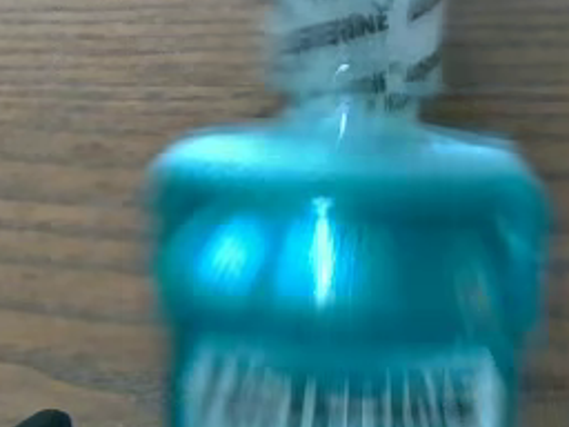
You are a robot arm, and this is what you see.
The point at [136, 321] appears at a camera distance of 207 mm.
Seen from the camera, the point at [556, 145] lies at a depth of 209 mm.
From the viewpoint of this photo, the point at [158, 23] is 238 mm away.
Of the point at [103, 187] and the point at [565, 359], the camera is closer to the point at [565, 359].
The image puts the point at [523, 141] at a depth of 211 mm.
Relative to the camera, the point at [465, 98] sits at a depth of 217 mm.
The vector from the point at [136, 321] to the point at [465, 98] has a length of 117 mm.
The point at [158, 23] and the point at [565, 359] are 162 mm apart.
